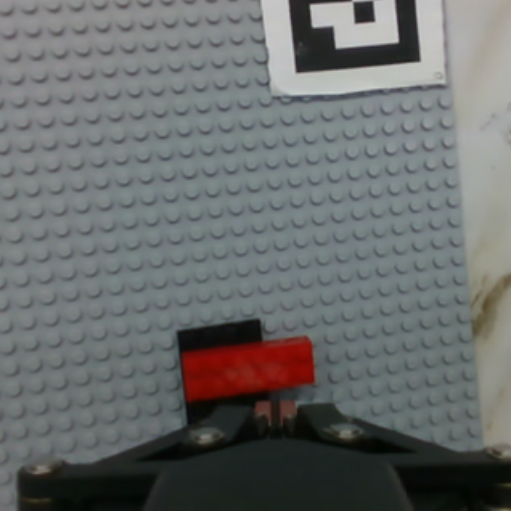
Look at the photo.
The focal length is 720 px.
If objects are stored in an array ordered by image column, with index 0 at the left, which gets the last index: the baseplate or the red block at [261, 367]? The red block
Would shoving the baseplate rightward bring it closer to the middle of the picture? Yes
